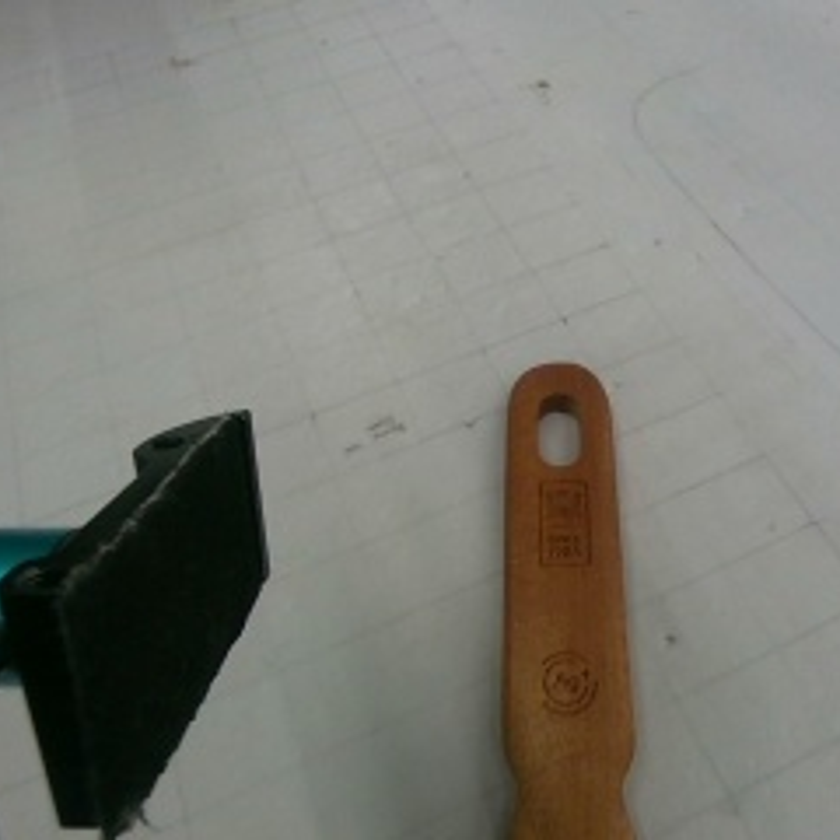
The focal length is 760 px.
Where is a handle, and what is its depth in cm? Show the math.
Location: (561, 579)
Edges: (505, 602), (624, 602)
Size in the image = 624 - 505 = 119 px
Real size ≈ 2.4 cm
Distance from the camera = focal length · real size / size in the image = 760 · 2.4 / 119 = 15.3 cm
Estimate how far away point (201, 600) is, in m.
0.084
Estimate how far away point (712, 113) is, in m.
0.252
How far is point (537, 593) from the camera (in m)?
0.154
